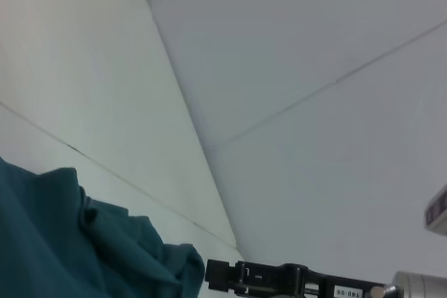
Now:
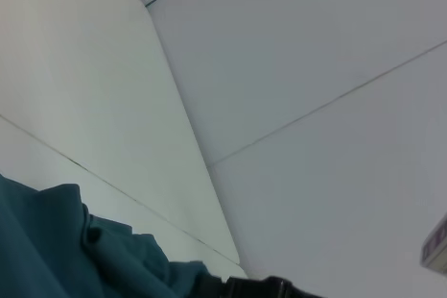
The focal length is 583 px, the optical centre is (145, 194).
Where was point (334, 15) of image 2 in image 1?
[328, 1]
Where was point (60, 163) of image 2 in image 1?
[59, 149]
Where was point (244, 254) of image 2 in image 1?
[240, 237]
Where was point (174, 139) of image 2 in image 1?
[171, 126]
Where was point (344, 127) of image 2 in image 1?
[338, 111]
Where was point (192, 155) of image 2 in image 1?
[189, 141]
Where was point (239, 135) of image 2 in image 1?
[235, 120]
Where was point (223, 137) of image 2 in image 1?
[221, 123]
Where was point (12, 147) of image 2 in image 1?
[13, 134]
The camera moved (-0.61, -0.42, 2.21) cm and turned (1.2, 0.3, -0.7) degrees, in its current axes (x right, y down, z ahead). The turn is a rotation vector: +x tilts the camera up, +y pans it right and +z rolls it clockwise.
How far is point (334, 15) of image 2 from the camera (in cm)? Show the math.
Match in image 1: (328, 1)
Lens distortion: small
Without the rotation = (328, 1) rotated by (-1.2, -0.3, 0.7) degrees = (326, 17)
Parallax in x = 326 - 334 = -8 px, too small to triangulate
Depth by eye: about 98.1 cm
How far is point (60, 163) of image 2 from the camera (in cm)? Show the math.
Match in image 1: (59, 149)
Lens distortion: small
Without the rotation = (59, 149) rotated by (-1.2, -0.3, 0.7) degrees = (56, 160)
Parallax in x = 56 - 60 = -4 px, too small to triangulate
Depth by eye: about 51.0 cm
